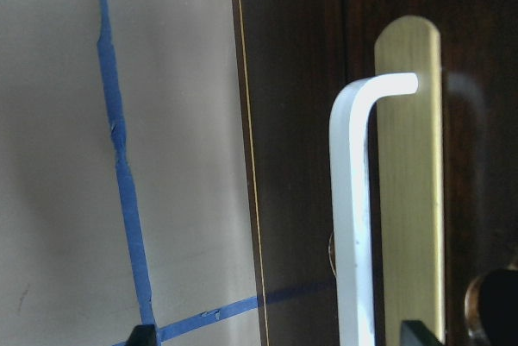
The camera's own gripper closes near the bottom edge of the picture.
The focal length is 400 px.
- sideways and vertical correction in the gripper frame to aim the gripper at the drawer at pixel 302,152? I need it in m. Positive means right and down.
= [0.021, -0.070]
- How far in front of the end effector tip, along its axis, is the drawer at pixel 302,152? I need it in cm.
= 7.4
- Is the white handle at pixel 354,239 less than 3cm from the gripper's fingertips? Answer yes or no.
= No.
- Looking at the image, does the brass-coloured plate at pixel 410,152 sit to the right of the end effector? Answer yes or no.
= Yes.
